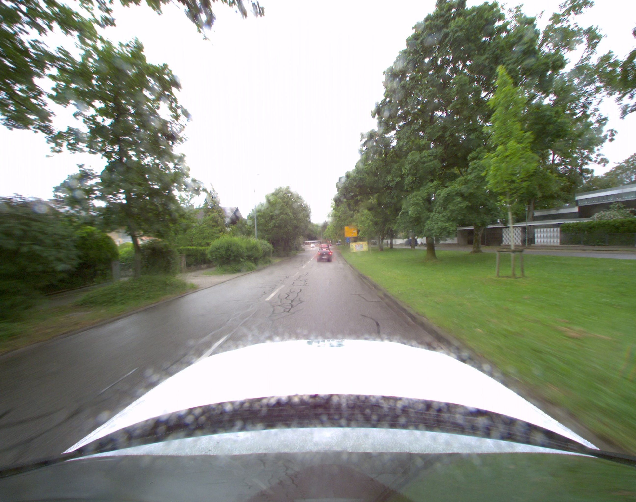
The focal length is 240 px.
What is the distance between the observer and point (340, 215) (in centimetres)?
5395

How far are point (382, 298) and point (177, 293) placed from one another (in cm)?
786

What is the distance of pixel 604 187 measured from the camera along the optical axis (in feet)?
100

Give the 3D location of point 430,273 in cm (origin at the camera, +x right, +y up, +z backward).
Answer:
(503, -107, -1101)

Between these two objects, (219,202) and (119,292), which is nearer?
(119,292)

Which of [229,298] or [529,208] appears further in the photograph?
[529,208]

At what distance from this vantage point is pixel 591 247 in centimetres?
2201

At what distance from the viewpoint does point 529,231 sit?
34.4m

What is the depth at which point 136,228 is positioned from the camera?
30.4ft

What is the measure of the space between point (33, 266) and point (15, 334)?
1.68 m

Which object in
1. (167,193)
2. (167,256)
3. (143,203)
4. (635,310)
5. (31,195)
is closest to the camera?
(635,310)

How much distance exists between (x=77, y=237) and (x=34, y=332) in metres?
2.26

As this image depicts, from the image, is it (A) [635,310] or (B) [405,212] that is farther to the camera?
(B) [405,212]

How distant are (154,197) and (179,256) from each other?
2931mm

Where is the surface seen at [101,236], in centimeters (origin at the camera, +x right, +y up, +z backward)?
(-830, 50, -894)

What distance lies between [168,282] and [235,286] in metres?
2.62

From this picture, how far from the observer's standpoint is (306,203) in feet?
140

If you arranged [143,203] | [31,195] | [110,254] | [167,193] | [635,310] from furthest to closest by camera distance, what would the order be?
[110,254] > [167,193] > [143,203] > [31,195] > [635,310]

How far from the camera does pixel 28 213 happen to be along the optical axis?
495cm

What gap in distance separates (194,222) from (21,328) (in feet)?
21.0

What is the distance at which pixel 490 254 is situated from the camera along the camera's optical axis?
1986 centimetres

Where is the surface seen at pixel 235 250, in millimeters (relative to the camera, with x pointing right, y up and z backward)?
(-6678, -73, -18307)

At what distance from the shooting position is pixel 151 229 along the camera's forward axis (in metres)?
10.3
